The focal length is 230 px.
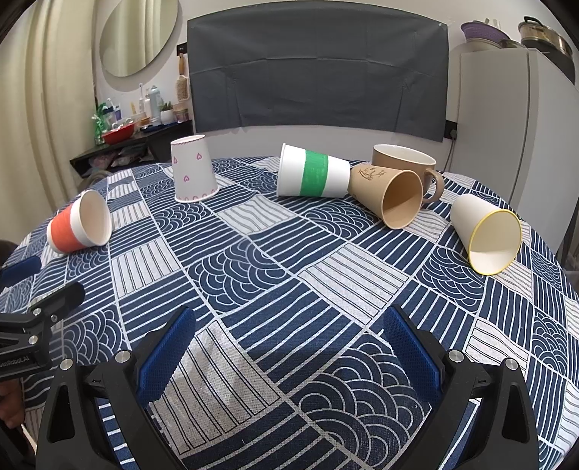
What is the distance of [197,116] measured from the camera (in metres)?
0.946

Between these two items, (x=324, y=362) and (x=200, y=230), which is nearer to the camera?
(x=324, y=362)

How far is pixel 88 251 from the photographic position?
8.79 inches

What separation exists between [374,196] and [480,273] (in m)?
0.149

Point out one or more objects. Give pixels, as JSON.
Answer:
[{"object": "tipped kraft cup", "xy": [391, 197]}, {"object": "brown mug", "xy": [404, 166]}]

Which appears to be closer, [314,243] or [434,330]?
[434,330]

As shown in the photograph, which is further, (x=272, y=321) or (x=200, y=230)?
(x=200, y=230)

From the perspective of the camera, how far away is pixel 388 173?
23.6 cm

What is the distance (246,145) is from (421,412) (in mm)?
1085

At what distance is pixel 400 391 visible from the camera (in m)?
0.106

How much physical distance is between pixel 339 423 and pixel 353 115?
1.007m

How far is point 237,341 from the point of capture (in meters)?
0.143

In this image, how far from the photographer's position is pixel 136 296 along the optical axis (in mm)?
170

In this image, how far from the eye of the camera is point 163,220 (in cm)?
28.1

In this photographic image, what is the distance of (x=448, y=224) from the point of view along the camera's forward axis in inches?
10.38

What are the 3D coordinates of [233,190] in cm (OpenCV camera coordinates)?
(-8.5, -6.8, 34.8)

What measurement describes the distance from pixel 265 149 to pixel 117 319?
971mm

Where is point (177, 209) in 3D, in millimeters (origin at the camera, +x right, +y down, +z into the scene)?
(-161, -38, 307)
